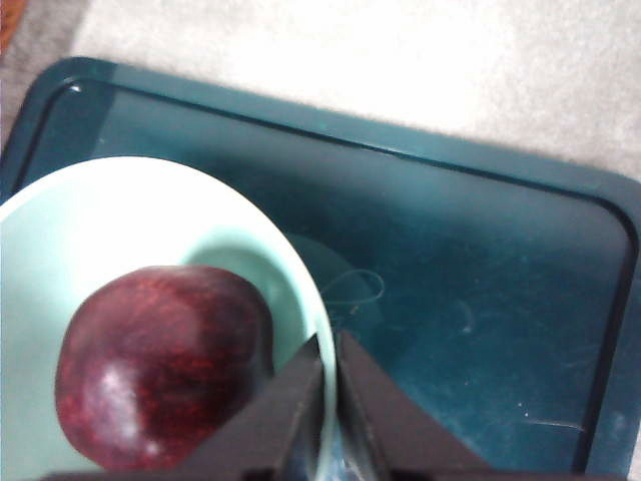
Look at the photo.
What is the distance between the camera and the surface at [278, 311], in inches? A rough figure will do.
6 inches

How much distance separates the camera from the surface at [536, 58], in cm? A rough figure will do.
17 centimetres

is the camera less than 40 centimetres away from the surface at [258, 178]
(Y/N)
Y

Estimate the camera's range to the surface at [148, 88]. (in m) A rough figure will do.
0.20 metres

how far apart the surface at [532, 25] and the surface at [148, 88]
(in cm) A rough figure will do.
16 centimetres

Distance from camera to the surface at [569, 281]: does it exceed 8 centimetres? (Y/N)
Y

